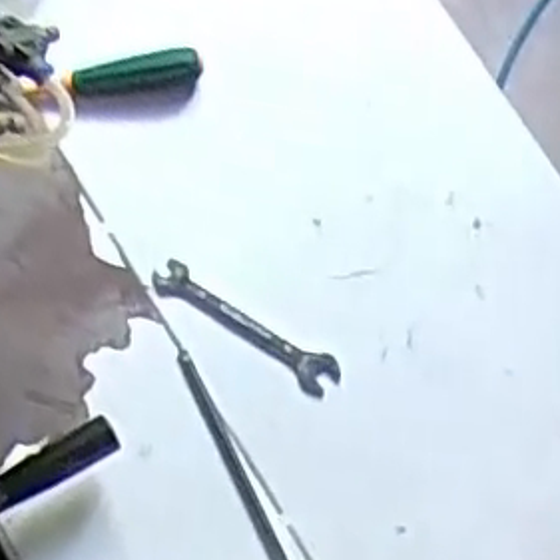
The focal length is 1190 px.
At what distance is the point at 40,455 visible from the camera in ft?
2.247

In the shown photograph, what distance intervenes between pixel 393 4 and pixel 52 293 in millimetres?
289

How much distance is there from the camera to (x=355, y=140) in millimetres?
773

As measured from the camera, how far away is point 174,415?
730 mm

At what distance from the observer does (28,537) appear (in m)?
0.700

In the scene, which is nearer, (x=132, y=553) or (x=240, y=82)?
(x=132, y=553)

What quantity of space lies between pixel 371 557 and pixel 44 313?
25.4cm

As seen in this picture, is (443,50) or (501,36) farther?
(501,36)

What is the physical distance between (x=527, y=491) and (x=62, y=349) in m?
0.301

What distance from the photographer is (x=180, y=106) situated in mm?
775

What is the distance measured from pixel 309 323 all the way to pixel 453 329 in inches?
3.55

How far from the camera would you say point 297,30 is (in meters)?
0.789

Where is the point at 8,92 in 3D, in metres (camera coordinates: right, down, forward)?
(-0.136, -0.094, 0.595)

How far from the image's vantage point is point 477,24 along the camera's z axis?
4.851 feet

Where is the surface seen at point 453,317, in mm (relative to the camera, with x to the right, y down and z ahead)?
(109, 24, 749)

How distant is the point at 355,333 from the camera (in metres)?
0.741

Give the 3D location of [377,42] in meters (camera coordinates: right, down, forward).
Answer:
(0.063, -0.154, 0.780)

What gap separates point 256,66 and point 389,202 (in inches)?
5.09

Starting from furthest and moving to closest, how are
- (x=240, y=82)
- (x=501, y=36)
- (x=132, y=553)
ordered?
(x=501, y=36) → (x=240, y=82) → (x=132, y=553)

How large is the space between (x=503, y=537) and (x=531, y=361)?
10.9cm

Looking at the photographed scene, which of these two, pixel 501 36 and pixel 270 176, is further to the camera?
pixel 501 36

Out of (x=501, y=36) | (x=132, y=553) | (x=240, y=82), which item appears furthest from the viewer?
(x=501, y=36)

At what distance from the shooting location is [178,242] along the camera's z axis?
2.489ft
